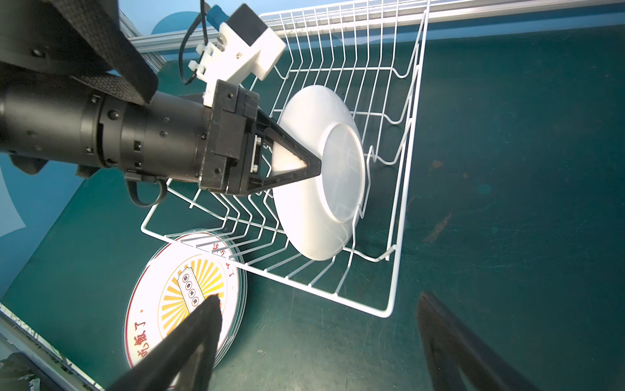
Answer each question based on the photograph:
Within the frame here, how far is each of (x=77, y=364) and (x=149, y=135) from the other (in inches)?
19.33

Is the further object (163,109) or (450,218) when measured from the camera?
(450,218)

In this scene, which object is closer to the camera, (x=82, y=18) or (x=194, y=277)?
(x=82, y=18)

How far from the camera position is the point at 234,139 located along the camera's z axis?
0.525ft

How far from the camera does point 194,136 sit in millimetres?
153

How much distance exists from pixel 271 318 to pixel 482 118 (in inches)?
17.40

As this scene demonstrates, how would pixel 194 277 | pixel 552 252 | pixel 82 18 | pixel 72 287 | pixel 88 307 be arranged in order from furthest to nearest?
pixel 72 287 > pixel 88 307 > pixel 194 277 > pixel 552 252 > pixel 82 18

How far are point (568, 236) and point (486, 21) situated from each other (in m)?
0.371

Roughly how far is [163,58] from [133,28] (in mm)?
99

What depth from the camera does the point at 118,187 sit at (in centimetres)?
53.4

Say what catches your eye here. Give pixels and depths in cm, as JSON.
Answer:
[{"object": "white plate", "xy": [305, 209], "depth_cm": 22.0}, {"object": "dish rack", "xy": [385, 312], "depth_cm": 19.2}]

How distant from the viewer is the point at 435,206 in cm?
32.2

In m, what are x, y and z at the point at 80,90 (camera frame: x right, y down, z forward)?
(-0.136, -0.048, 0.127)

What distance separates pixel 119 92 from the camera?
0.128 meters

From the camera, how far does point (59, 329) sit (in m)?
0.410

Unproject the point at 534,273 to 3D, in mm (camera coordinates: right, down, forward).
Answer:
(263, 106, 261)

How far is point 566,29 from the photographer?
1.262 ft

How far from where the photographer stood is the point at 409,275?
29.5 cm
